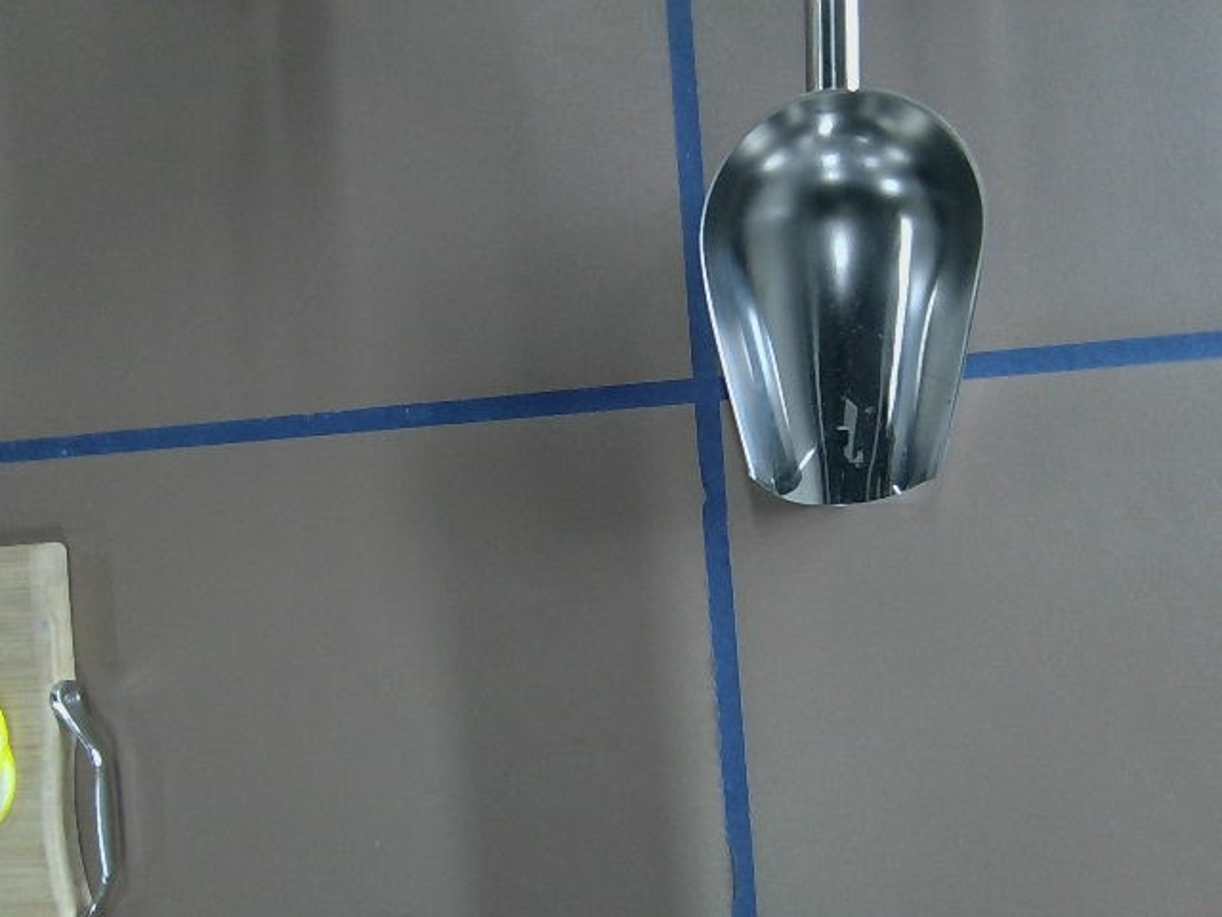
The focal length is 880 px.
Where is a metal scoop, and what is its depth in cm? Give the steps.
Position in the image: (842, 306)
Edges: (701, 253), (980, 253)
Size in pixels = 980 − 701 = 279 px
Actual size ≈ 9.7 cm
Distance from the camera = focal length × actual size ÷ size in pixels = 880 × 9.7 ÷ 279 = 30.6 cm
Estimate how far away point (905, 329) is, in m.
0.315
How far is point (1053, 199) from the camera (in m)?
0.335
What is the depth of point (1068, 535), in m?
0.334
